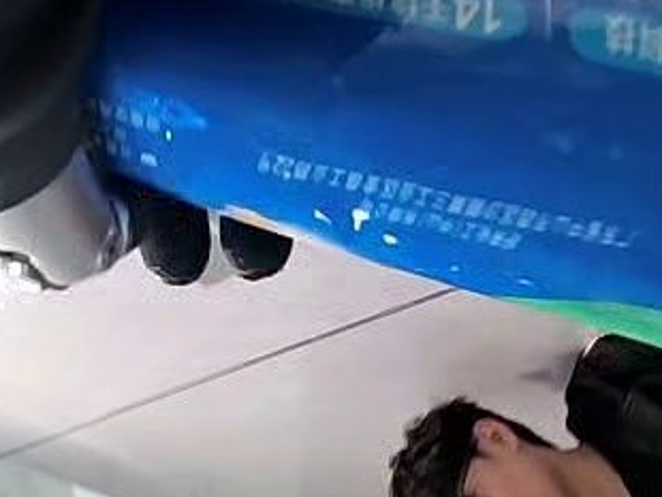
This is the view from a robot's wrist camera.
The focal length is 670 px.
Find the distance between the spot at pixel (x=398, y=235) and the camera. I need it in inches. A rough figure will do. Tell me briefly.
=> The spot at pixel (x=398, y=235) sits 4 in from the camera.
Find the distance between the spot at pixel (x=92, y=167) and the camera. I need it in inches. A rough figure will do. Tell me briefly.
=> The spot at pixel (x=92, y=167) sits 4 in from the camera.
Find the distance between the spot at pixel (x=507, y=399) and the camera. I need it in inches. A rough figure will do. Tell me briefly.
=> The spot at pixel (x=507, y=399) sits 39 in from the camera.
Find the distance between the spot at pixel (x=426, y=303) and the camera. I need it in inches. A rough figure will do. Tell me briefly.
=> The spot at pixel (x=426, y=303) sits 34 in from the camera.
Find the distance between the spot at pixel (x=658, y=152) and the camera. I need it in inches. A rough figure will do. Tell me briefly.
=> The spot at pixel (x=658, y=152) sits 5 in from the camera.
